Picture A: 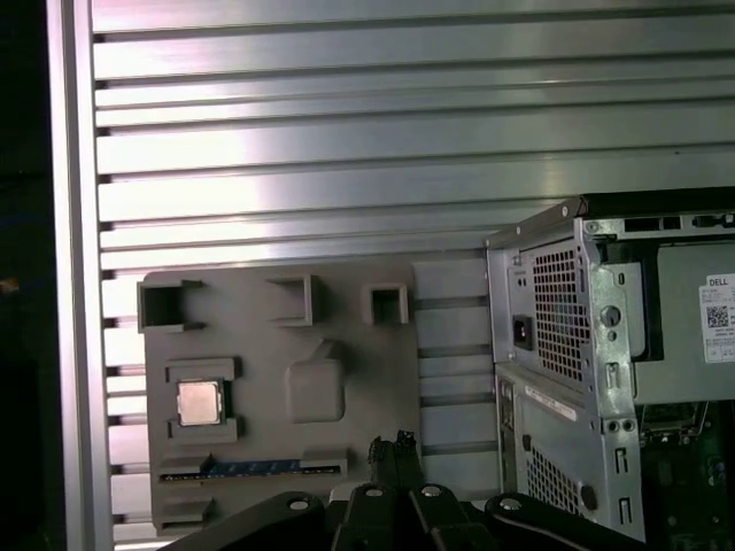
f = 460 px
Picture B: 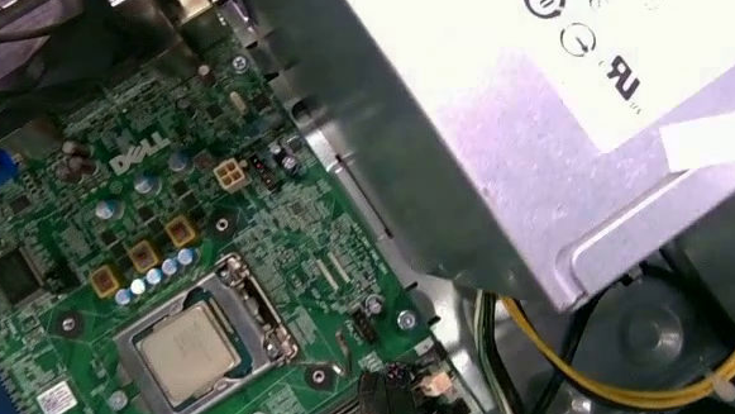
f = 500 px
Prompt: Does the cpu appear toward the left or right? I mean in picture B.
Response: Left.

